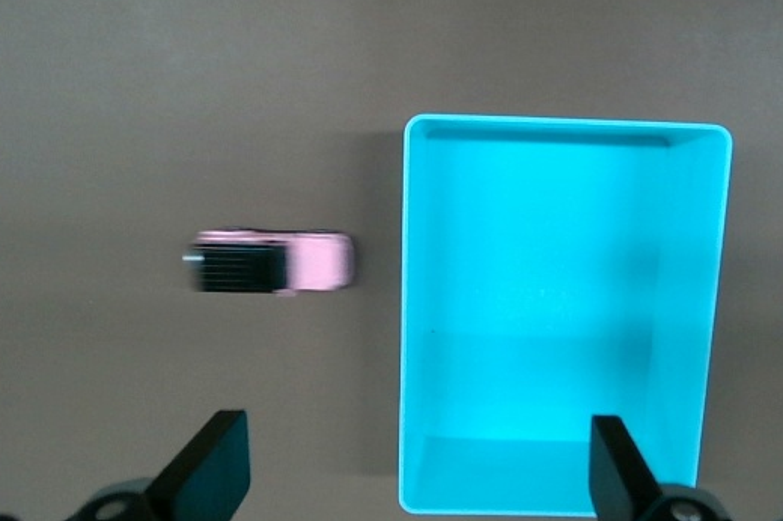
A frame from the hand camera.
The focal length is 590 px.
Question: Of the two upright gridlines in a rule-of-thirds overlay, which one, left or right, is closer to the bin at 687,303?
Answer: right

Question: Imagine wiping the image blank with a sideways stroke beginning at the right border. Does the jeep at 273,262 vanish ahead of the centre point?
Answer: no

